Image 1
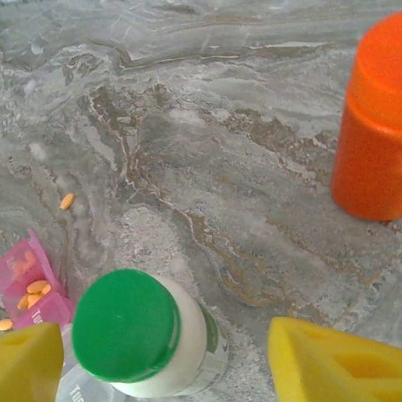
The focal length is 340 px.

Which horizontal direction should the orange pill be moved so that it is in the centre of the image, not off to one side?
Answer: right
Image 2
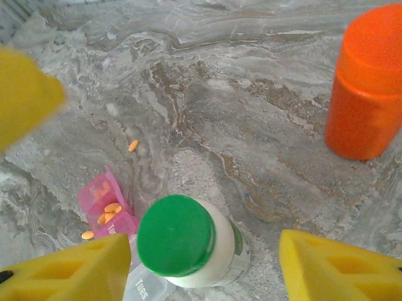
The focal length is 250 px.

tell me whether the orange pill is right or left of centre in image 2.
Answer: left
